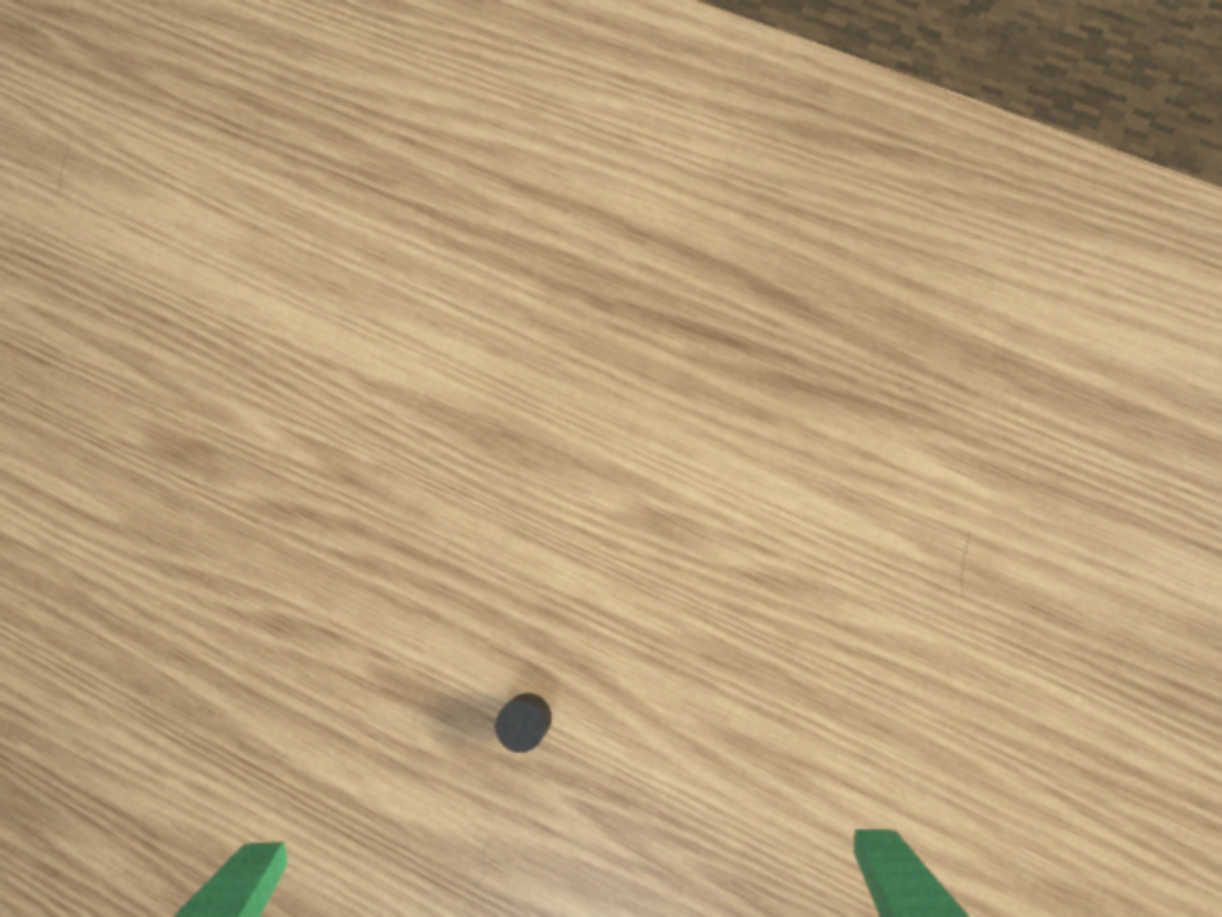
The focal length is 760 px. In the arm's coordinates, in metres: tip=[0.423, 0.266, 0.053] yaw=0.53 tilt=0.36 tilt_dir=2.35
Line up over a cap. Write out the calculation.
Cap: at (524, 723)
Going straight down, the gripper lands at: (620, 713)
Offset right in the image ≈ -0.026 m
Offset up in the image ≈ 0.000 m
Image right, in the arm's axes = (cos(yaw), sin(yaw)) = (cos(0.53), sin(0.53)) = (0.863, 0.506)
Image up, in the arm's axes = (-sin(yaw), cos(yaw)) = (-0.506, 0.863)
Move = offset right × image right + offset up × image up = -0.026 × (0.863, 0.506) + 0.000 × (-0.506, 0.863) = (-0.022, -0.013) m
New position = tip + move = (0.423, 0.266) + (-0.022, -0.013) = (0.401, 0.253) m
Distance to move = √((-0.022)² + (-0.013)²) = 0.026 m
Lined up before the move (within 0.02 m)? 0.026 ≥ 0.02, so no
